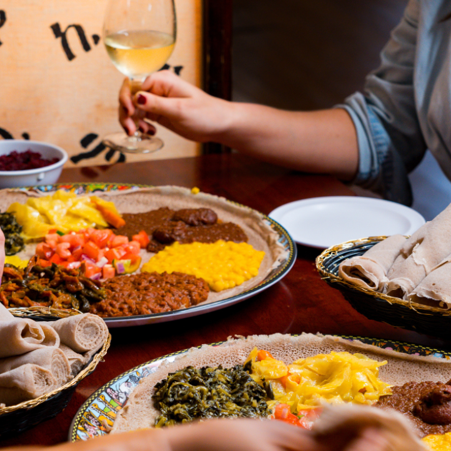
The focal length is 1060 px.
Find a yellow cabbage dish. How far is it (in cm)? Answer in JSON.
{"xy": [320, 379], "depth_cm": 100.9}
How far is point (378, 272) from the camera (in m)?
1.078
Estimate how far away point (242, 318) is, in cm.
115.8
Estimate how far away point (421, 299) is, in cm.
105.2
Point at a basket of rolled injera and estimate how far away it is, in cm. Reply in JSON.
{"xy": [4, 372], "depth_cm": 89.9}
